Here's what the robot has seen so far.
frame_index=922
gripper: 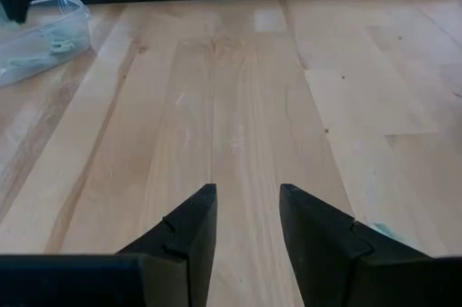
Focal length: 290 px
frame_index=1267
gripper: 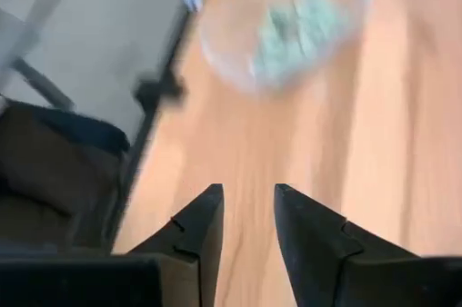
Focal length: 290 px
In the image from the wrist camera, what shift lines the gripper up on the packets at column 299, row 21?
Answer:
The lateral and vertical move bringing the gripper in line with the packets at column 299, row 21 is 7 cm to the right and 7 cm up.
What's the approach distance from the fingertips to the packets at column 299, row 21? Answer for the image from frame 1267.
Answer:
Moving straight along its axis, the tool tip reaches the level of the packets at column 299, row 21 after 23 cm.
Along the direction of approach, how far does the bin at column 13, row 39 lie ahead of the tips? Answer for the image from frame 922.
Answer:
Projected onto the approach axis, the distance from the fingertips to the bin at column 13, row 39 comes to 22 cm.
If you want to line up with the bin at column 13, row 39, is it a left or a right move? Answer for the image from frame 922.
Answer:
Horizontally, the bin at column 13, row 39 is offset from the gripper to the left.
